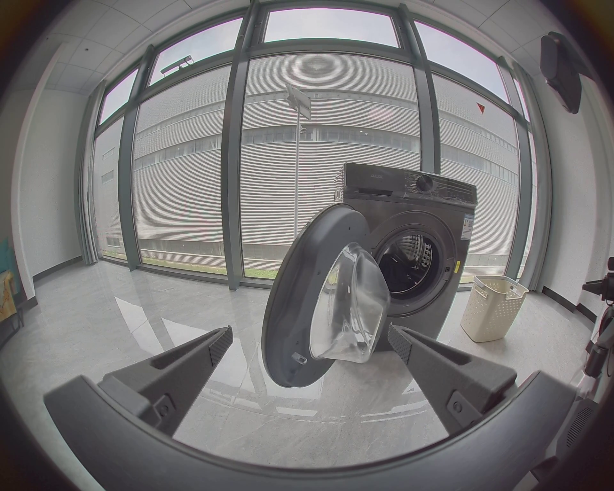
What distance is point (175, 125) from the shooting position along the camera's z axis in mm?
1075

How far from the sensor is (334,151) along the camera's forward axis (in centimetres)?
108.5

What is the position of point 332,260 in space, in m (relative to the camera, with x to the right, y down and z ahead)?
(0.046, 0.026, 0.286)

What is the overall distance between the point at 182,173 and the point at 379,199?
1575 mm

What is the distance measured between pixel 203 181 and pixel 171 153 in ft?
1.650

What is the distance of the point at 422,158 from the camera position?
101.1 cm

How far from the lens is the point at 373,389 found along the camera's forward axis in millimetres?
509

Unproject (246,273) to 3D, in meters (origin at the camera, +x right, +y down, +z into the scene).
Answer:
(-0.519, 0.246, 1.382)

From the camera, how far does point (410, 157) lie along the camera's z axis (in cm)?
103.6

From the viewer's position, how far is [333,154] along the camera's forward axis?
109.2 centimetres

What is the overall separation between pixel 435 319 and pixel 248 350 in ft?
3.010

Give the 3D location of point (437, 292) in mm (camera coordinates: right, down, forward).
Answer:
(578, 207, 599)

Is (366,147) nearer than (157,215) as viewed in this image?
Yes

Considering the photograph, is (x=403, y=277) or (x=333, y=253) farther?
(x=403, y=277)

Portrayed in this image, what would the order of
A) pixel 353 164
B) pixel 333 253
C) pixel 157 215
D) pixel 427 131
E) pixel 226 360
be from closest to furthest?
pixel 333 253 → pixel 353 164 → pixel 226 360 → pixel 427 131 → pixel 157 215

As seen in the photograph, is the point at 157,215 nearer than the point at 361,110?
No

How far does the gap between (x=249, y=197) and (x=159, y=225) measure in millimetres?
1076

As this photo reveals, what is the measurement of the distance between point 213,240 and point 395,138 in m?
1.681

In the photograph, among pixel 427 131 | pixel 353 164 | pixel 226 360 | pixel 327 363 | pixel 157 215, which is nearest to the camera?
pixel 327 363

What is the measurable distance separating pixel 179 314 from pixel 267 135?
1411 mm

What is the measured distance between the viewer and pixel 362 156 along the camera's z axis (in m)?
1.076

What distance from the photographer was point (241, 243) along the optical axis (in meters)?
1.303

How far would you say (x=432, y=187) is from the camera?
48.8 centimetres
